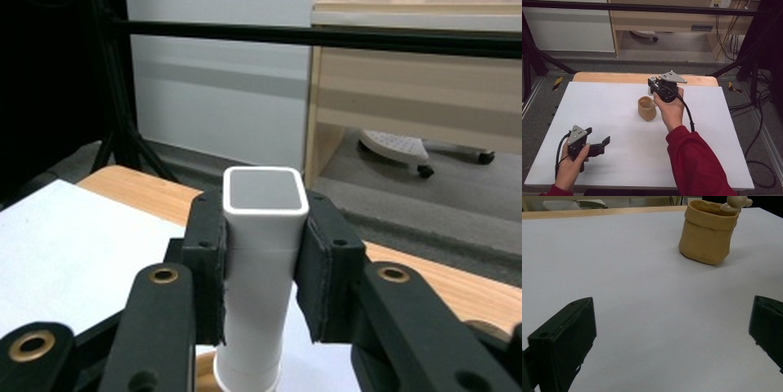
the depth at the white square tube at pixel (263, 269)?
0.1 metres
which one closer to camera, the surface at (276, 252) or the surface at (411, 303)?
the surface at (411, 303)
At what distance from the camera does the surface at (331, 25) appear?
1.1 metres
